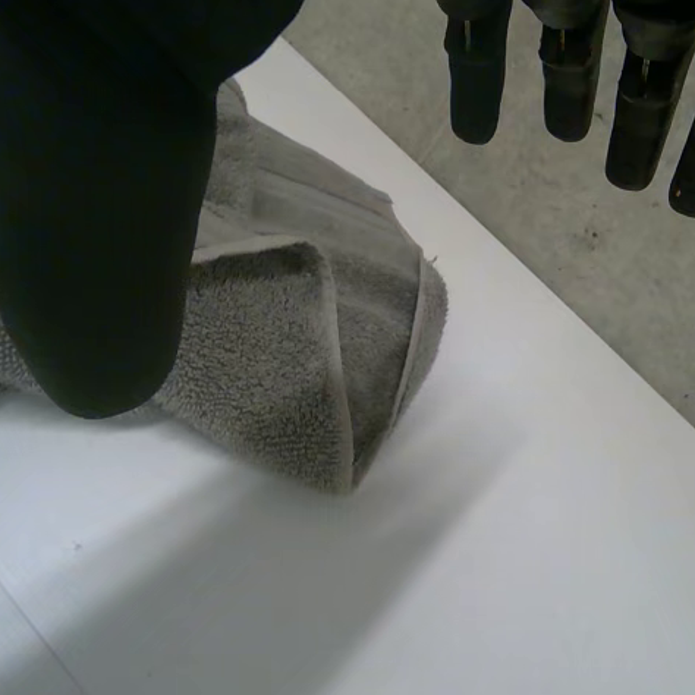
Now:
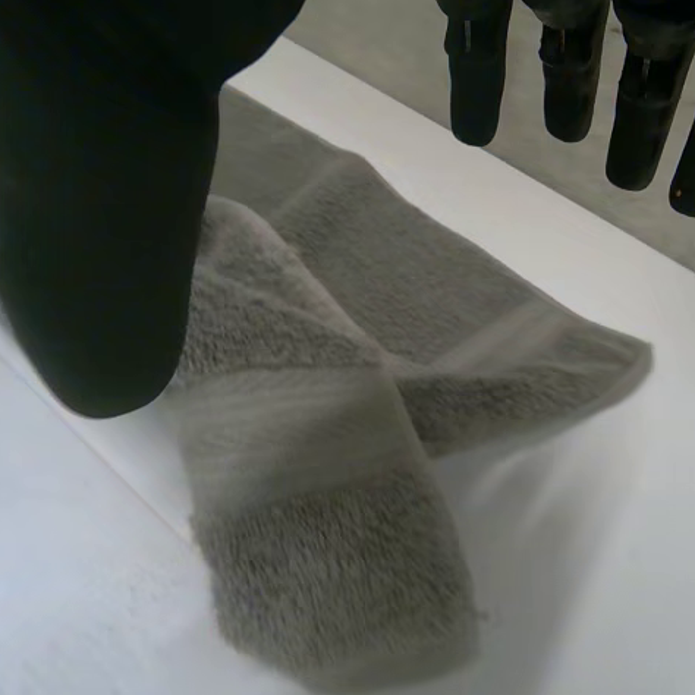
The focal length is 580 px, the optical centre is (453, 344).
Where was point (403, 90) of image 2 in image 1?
[377, 108]
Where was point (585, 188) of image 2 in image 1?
[537, 253]
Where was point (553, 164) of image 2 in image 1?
[512, 224]
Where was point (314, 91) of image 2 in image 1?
[284, 88]
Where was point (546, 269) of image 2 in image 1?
[489, 336]
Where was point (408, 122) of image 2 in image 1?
[376, 144]
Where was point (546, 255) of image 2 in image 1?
[491, 321]
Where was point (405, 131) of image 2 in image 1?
[372, 154]
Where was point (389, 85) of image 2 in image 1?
[362, 99]
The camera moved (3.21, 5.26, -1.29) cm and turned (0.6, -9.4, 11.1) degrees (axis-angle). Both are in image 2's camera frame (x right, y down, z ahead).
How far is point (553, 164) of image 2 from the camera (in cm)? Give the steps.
Match in image 1: (512, 224)
Lens distortion: small
Corrected for the turn = (512, 224) rotated by (-0.6, 9.4, -11.1) degrees = (585, 208)
Shift in y = 208 − 164 = 44 px
Pixels from centre = 208 − 344 = -136 px
Depth = (focal length × move down − pixels from centre × move ahead) / shift = (580 × 5.26 − (-136) × (-1.29)) / 44 = (3050.8 − 175.44) / 44 = 2875.36 / 44 = 65.3 cm
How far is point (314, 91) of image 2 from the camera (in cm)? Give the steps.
Match in image 1: (284, 88)
Lens distortion: small
Corrected for the turn = (284, 88) rotated by (-0.6, 9.4, -11.1) degrees = (340, 132)
Shift in y = 132 − 91 = 41 px
Pixels from centre = 132 − 344 = -212 px
Depth = (focal length × move down − pixels from centre × move ahead) / shift = (580 × 5.26 − (-212) × (-1.29)) / 41 = (3050.8 − 273.48) / 41 = 2777.32 / 41 = 67.7 cm
